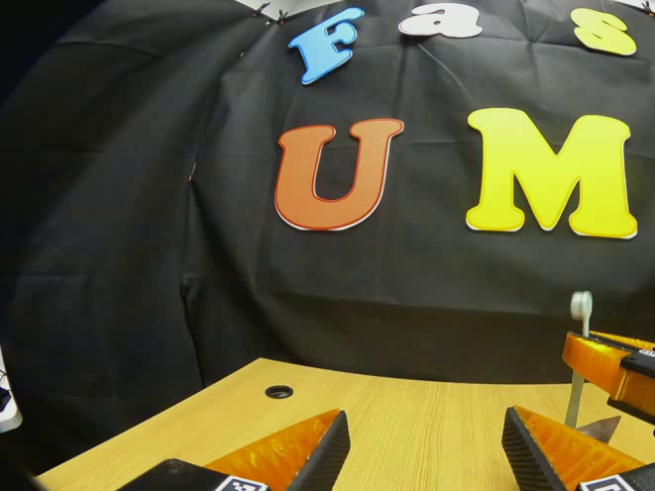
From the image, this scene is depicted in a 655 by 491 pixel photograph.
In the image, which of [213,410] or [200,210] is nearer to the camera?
[213,410]

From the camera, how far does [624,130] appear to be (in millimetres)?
395

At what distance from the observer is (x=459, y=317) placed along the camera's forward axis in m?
0.521

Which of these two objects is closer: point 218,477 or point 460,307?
point 218,477

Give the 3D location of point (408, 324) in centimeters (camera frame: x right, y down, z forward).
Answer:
(14.8, 16.7, 55.9)

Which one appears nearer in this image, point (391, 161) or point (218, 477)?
point (218, 477)

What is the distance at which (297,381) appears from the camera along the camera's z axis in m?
0.528

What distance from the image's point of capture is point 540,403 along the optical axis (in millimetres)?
359

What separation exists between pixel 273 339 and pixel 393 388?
302mm

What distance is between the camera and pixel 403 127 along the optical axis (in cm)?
60.1

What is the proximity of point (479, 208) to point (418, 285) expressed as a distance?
198 millimetres

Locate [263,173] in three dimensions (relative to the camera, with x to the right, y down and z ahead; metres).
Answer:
(-0.155, -0.184, 0.702)

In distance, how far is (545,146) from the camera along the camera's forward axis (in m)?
0.474

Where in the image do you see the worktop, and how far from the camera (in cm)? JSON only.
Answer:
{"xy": [416, 476], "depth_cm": 24.9}

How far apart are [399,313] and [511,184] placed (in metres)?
0.348

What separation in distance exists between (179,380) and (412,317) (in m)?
0.577

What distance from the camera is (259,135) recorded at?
711 millimetres

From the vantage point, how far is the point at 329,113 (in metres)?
0.678
